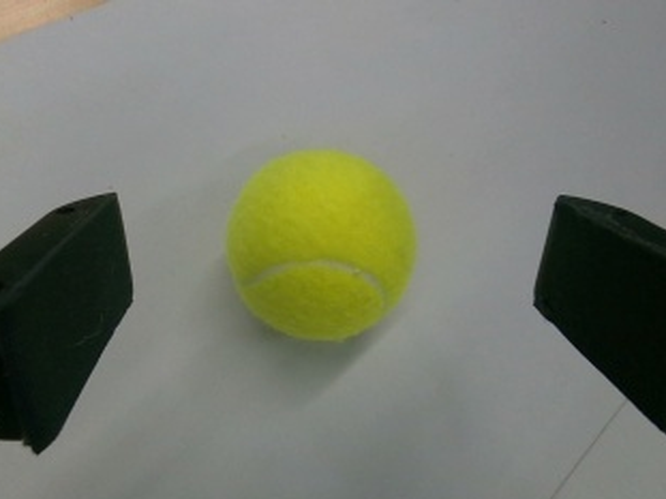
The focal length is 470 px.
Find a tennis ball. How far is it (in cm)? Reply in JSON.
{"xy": [322, 245], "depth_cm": 13.5}
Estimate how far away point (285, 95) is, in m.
0.228
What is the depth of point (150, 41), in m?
0.226
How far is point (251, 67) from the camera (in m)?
0.231
